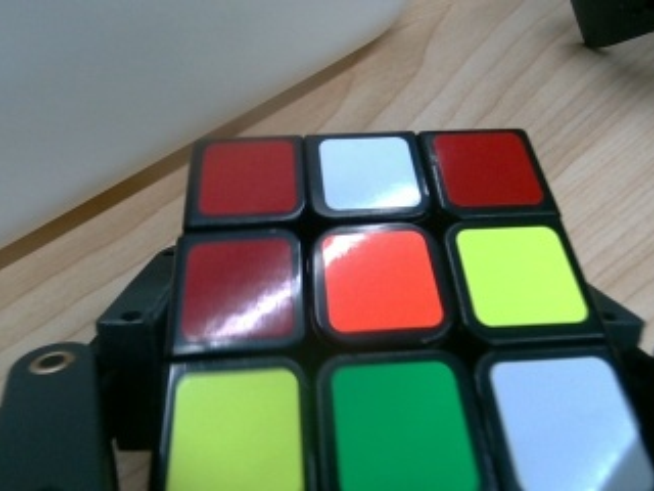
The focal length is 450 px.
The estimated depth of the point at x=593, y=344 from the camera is 0.06 metres.
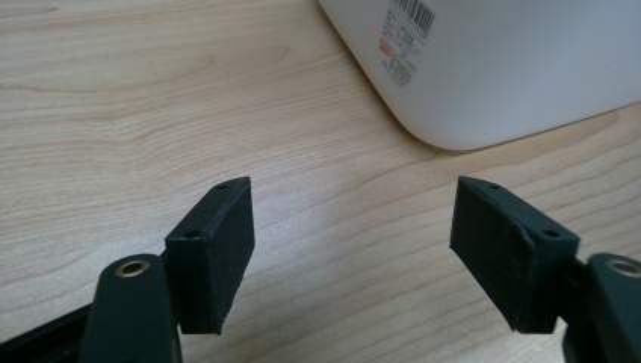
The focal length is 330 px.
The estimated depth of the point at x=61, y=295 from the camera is 0.11 metres.
